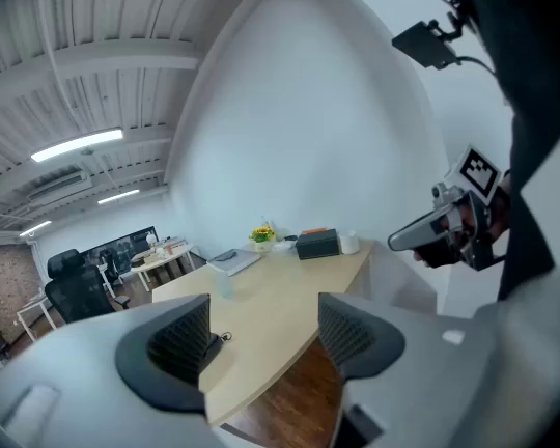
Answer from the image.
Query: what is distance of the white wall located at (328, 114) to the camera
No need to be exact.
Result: About 70 centimetres.
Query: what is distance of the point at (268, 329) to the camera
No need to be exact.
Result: About 40 centimetres.
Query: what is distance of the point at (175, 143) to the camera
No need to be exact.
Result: About 229 centimetres.
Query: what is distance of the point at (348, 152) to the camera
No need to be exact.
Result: About 71 centimetres.
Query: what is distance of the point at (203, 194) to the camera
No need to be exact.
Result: About 203 centimetres.
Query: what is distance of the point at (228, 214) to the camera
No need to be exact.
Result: About 170 centimetres.
